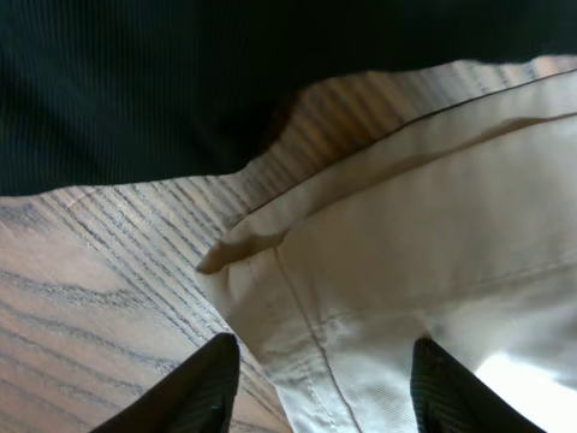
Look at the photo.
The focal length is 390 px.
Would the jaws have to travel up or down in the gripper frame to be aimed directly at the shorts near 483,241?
up
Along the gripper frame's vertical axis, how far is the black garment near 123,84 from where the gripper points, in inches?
2.5 in up
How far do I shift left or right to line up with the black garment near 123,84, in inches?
1.5 in left
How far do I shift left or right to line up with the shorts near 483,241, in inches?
1.5 in right
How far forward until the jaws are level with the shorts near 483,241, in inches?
0.3 in
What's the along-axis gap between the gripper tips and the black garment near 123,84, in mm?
8 mm
